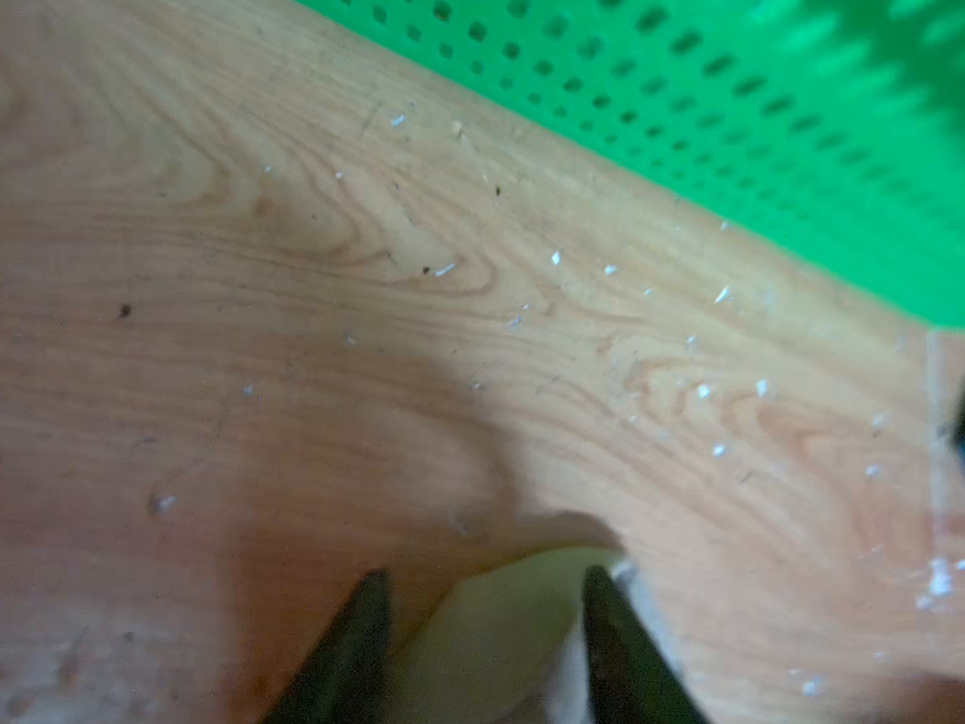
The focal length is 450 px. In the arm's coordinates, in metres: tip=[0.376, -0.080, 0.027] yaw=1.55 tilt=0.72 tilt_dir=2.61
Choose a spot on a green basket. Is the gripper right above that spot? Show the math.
Green basket: at (865, 104)
Where the gripper would land: (461, 575)
Offset right in the picture ≈ 0.046 m
Offset up in the picture ≈ 0.082 m
Picture right, in the arm's axes = (cos(yaw), sin(yaw)) = (cos(1.55), sin(1.55)) = (0.021, 1.000)
Picture up, in the arm's axes = (-sin(yaw), cos(yaw)) = (-1.000, 0.021)
Move = offset right · picture right + offset up · picture up = 0.046 · (0.021, 1.000) + 0.082 · (-1.000, 0.021) = (-0.081, 0.048) m
Goal = tip + move = (0.376, -0.080) + (-0.081, 0.048) = (0.295, -0.032) m
Length of the move = √((-0.081)² + 0.048²) = 0.094 m
Lined up (within 0.02 m)? 0.094 ≥ 0.02, so no
